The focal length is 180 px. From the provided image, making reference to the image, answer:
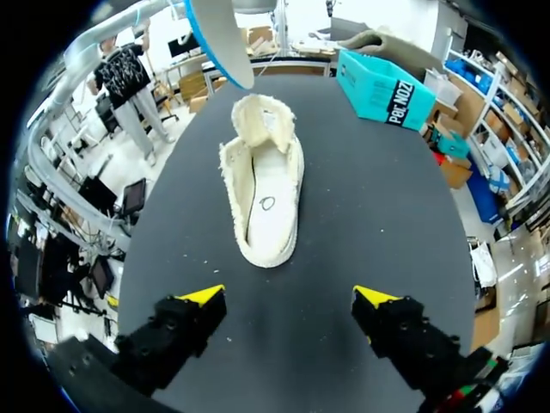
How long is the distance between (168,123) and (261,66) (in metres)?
1.696

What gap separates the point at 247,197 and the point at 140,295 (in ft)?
0.838

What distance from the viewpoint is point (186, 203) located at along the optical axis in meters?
0.290

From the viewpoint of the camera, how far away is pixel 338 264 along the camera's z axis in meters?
0.236

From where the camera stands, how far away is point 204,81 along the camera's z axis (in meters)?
1.904

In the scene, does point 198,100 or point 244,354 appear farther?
point 198,100

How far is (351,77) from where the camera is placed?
395mm

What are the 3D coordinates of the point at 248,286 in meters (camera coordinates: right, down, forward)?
(-0.051, 0.089, 0.226)

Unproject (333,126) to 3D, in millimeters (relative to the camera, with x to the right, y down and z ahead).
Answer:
(110, -225, 381)

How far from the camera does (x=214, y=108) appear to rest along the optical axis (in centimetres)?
45.4

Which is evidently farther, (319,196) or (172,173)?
(172,173)

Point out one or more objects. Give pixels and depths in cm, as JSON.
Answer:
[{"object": "shoebox", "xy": [384, 89], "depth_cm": 30.6}]

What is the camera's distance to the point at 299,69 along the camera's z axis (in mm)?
999

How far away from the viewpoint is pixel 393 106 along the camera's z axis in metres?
0.344

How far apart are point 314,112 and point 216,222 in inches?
14.65

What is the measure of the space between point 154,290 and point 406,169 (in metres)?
0.535

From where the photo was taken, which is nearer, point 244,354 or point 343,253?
point 244,354

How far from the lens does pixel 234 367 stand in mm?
173
